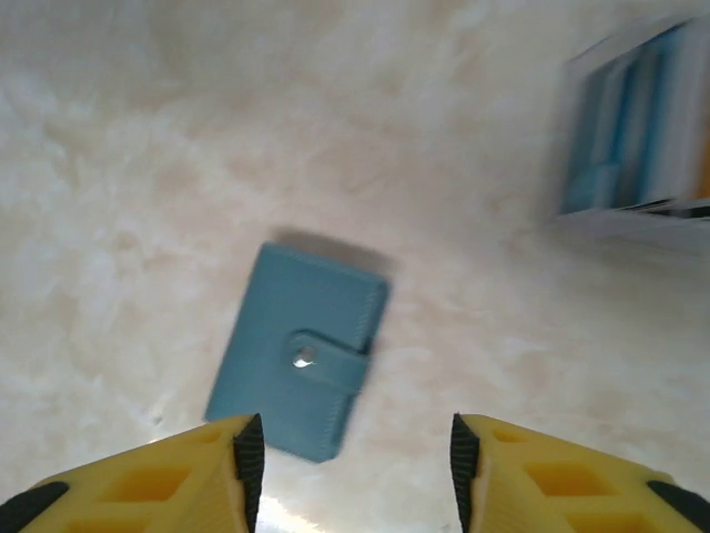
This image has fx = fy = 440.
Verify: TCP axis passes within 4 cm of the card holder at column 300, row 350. No
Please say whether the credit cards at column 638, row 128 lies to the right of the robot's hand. Yes
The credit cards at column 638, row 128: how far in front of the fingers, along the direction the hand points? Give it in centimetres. ~14.8 cm
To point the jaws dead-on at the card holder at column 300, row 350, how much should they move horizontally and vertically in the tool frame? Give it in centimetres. 2.9 cm to the left / 6.7 cm down
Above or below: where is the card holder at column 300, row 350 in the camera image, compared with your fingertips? Above
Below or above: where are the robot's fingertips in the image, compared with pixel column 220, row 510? Above
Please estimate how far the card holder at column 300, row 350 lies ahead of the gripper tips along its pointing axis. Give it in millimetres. ~123 mm
